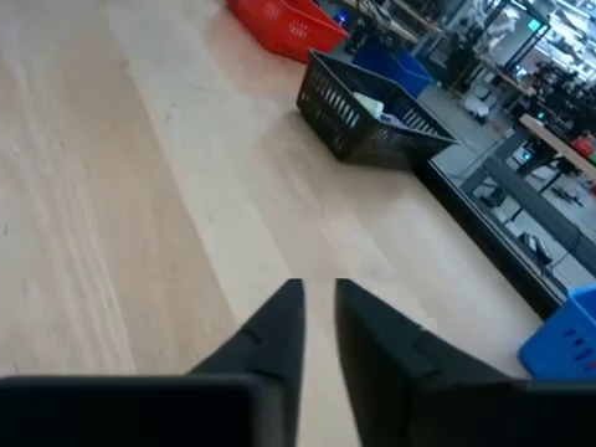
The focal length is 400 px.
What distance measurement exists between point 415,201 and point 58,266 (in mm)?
321

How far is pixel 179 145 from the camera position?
0.248 meters

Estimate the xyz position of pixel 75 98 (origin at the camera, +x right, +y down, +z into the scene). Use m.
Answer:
(-0.128, -0.071, 0.225)

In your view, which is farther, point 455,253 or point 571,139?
point 571,139

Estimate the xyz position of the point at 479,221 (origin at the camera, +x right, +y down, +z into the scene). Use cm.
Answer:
(17.6, -0.2, 39.9)

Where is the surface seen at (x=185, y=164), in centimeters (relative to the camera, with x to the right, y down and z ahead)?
(-6.7, -3.5, 23.9)

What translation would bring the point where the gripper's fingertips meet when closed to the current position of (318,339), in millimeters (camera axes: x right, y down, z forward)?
(4, 38, 88)

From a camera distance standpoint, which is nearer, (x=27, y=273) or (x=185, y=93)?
(x=27, y=273)

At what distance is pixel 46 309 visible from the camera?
0.445ft

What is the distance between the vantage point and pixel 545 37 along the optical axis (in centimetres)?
349.3

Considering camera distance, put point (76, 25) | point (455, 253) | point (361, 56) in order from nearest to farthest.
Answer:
1. point (76, 25)
2. point (455, 253)
3. point (361, 56)

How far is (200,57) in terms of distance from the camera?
0.362m

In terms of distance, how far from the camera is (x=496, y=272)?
378 mm

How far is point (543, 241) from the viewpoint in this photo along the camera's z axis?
2.413 metres

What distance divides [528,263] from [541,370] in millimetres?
130

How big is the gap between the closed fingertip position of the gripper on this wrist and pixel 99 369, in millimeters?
82

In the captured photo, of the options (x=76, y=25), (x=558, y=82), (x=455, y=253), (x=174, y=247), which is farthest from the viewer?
(x=558, y=82)

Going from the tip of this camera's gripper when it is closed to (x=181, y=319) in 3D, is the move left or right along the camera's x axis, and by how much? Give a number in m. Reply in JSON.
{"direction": "left", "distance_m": 0.053}

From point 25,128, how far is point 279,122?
0.209 metres

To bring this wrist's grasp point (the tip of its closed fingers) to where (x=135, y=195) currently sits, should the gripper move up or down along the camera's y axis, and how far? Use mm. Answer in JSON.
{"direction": "up", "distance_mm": 33}

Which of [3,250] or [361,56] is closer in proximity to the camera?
[3,250]

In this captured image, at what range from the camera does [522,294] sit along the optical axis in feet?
1.213

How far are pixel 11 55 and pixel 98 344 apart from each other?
18.7cm

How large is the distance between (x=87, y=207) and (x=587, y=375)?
0.297 metres

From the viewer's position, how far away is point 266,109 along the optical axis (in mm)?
358

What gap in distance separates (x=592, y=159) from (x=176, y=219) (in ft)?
7.524

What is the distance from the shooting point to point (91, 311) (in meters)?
0.144
